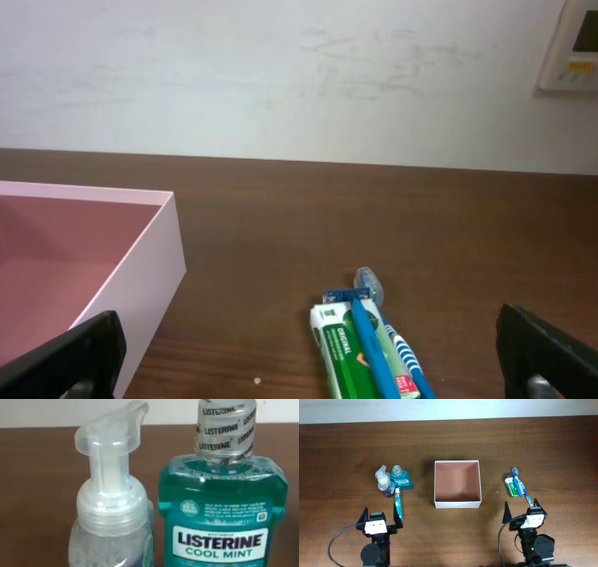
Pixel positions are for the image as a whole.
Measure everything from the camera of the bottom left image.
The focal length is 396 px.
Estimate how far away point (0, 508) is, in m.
0.45
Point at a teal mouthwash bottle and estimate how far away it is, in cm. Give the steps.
Location: (224, 531)
Edges: (159, 512), (283, 512)
Apparent size = 283 − 159 = 124 px
Real size ≈ 7.3 cm
Distance = focal length × real size / apparent size = 396 × 7.3 / 124 = 23.3 cm
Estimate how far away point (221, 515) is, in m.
0.23
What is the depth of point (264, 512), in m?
0.23
